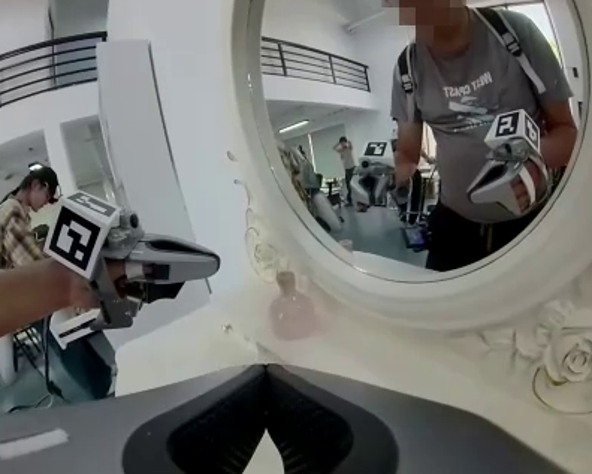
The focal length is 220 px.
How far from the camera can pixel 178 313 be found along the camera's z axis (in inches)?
42.84

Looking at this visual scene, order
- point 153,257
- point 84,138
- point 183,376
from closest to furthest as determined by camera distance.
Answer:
point 153,257
point 183,376
point 84,138

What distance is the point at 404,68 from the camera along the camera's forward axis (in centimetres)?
53.7

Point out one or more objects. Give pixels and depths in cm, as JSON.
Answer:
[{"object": "container", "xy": [295, 308], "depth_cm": 36.4}]

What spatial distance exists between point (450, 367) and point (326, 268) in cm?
22.3

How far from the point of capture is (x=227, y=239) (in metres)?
0.69

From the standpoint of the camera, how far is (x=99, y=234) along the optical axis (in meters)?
0.17

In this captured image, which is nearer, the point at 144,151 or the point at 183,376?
the point at 183,376

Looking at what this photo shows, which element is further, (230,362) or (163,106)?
(163,106)

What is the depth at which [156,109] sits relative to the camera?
884 millimetres

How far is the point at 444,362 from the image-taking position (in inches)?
9.74

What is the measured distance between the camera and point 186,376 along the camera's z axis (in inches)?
15.43

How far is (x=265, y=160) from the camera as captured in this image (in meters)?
0.41

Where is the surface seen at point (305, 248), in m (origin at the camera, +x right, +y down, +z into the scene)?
(0.017, 0.020, 0.380)

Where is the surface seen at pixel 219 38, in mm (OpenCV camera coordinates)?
(-136, -386, 341)

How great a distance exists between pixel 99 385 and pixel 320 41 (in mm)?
5818

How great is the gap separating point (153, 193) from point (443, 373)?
1176mm

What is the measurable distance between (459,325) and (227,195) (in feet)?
1.79
